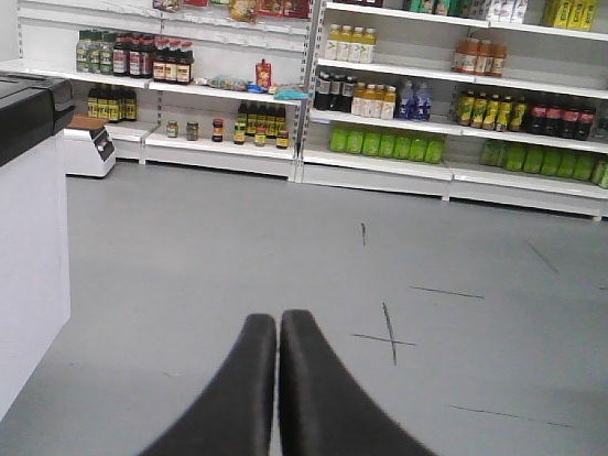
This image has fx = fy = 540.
Operator: What's the camera depth reading for the surface at <165, 316>, in m?
Robot: Depth: 1.82 m.
Operator: What's the camera depth reading for the surface at <261, 220>, in m?
Robot: Depth: 2.74 m.
Operator: What's the camera depth reading for the surface at <76, 57>, in m?
Robot: Depth: 3.24 m.
Operator: What's the camera depth reading for the surface at <133, 238>, in m?
Robot: Depth: 2.32 m.
Operator: What's the camera depth reading for the surface at <581, 454>, in m?
Robot: Depth: 1.52 m.
Operator: What's the camera depth reading for the surface at <63, 365>, in m?
Robot: Depth: 1.54 m.
Operator: What is the distance between the camera and the surface at <404, 333>, in m?
Robot: It's about 1.94 m away.
Operator: The surface at <404, 333> to the surface at <165, 316>, how far, in m?
Robot: Looks like 0.83 m.
